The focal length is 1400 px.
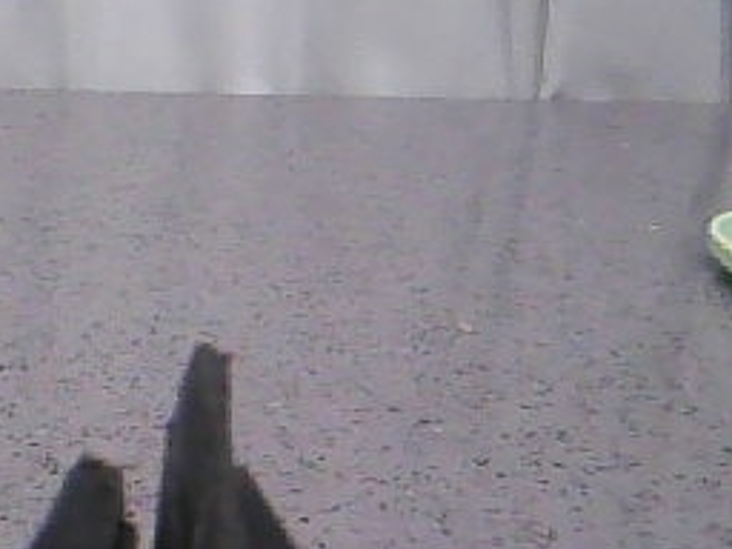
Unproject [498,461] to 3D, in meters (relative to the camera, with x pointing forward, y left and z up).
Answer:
(0.366, -0.033, -0.048)

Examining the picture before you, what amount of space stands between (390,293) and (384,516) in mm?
152

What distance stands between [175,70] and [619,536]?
0.469 m

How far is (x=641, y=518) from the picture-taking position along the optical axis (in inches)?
13.62

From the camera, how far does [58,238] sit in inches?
19.97

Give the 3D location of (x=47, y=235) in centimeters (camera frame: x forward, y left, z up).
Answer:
(50.6, 11.7, 1.4)

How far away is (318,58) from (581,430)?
1.341 feet

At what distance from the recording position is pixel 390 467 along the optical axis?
0.358 metres

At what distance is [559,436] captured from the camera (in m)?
0.384

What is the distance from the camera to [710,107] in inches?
30.91

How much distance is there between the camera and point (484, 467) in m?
0.362

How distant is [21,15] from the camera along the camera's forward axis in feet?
2.358

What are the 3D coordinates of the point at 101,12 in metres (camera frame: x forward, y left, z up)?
(0.726, 0.139, 0.138)

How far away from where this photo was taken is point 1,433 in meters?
0.357

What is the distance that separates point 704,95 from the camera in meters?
0.799
